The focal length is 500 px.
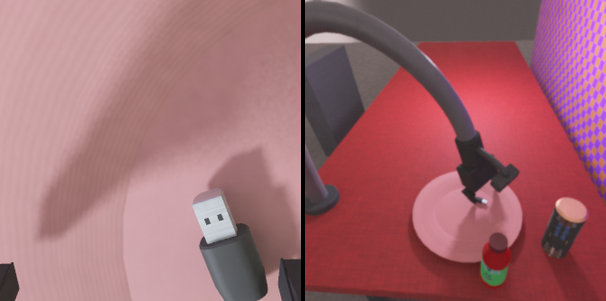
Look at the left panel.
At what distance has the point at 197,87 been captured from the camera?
129 mm

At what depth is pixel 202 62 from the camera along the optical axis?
0.417ft

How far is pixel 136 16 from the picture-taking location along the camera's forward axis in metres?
0.122

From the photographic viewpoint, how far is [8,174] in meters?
0.138

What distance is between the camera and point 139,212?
14.2cm

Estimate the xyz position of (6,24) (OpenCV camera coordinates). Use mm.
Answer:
(-35, -30, 125)

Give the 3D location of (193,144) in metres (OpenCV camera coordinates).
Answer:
(0.011, -0.002, 0.133)

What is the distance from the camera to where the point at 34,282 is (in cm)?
14.7

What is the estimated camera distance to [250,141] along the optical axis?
5.11 inches

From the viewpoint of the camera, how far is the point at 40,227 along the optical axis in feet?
0.466

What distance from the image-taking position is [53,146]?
13.5cm
